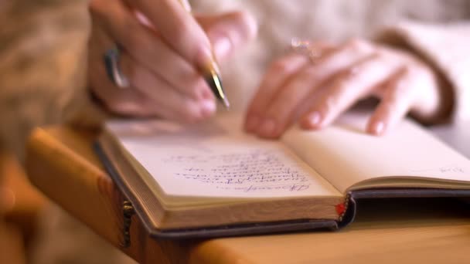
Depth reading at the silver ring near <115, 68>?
Approx. 43.6 centimetres
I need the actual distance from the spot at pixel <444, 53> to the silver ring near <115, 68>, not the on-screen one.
Approx. 20.9 centimetres
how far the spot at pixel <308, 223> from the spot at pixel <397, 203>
Approx. 5.5 centimetres
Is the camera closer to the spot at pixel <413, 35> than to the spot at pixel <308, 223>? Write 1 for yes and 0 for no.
0
